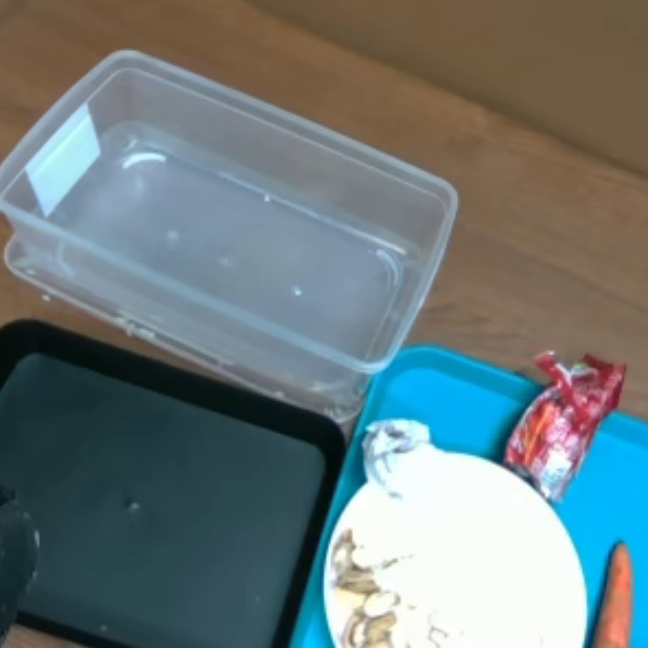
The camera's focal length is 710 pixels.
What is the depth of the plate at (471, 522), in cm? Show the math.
Real size: about 11.7 cm
Edge pixels: (456, 454), (456, 625)
Size in pixels = 625 - 454 = 171 px
Distance = focal length * real size / size in pixels = 710 * 11.7 / 171 = 48.6 cm
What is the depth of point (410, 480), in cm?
51.4
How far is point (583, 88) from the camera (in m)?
0.722
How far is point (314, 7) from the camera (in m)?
0.784
